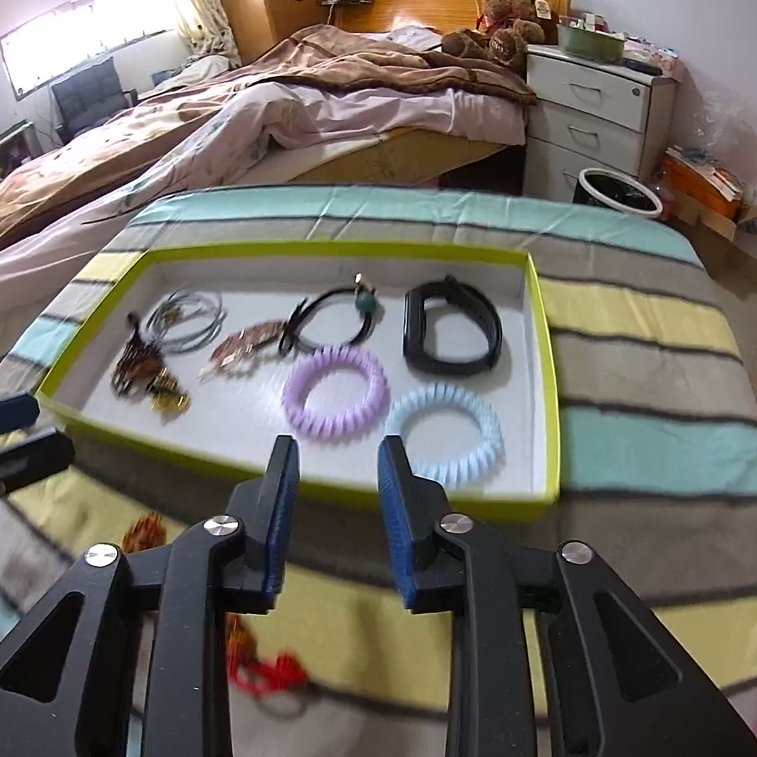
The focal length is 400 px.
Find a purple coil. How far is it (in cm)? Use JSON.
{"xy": [325, 427], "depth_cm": 18.7}
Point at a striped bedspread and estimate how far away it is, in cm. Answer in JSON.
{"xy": [664, 453], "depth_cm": 14.5}
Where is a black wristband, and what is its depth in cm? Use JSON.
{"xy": [466, 297], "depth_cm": 21.9}
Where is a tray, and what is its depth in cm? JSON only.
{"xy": [227, 433], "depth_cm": 19.9}
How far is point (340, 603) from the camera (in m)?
0.137
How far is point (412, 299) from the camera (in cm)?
21.6
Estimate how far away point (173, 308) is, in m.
0.271
